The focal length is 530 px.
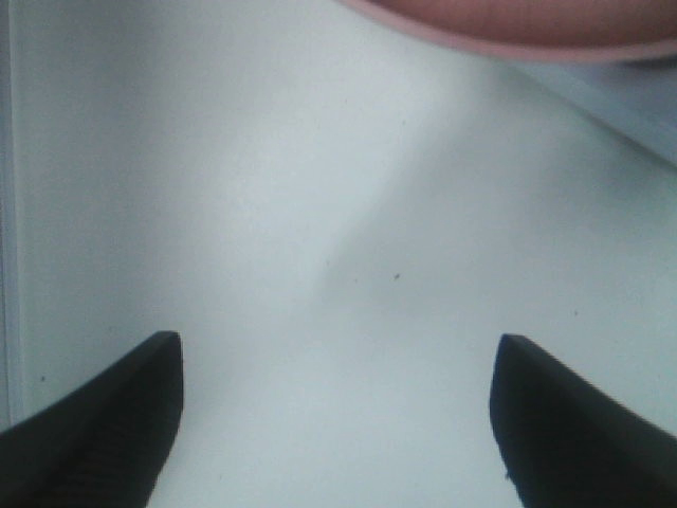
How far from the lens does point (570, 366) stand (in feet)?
0.68

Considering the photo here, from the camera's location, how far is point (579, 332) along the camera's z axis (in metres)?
0.20

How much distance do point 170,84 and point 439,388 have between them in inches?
6.39

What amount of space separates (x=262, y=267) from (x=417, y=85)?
94 mm

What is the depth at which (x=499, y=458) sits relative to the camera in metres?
0.22

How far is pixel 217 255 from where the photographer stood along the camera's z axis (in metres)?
0.22

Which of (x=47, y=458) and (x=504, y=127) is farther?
(x=504, y=127)

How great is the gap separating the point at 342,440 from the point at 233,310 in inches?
2.83

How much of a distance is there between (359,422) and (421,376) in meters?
0.03

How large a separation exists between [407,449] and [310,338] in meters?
0.06

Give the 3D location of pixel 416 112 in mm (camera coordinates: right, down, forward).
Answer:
(29, -46, 199)

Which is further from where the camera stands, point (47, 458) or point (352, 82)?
point (352, 82)

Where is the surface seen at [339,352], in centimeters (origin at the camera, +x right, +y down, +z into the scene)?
(0.0, 4.8, 21.8)

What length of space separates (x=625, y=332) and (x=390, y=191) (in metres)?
0.10

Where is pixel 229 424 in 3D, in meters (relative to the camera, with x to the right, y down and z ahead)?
(-0.047, 0.082, 0.230)

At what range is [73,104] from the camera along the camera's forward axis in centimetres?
21.2

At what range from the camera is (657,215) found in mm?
193

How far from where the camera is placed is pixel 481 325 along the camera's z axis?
20.9 cm

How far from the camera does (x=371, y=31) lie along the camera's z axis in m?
0.20

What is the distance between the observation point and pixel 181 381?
10.2cm

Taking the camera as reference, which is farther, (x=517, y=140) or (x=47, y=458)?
(x=517, y=140)
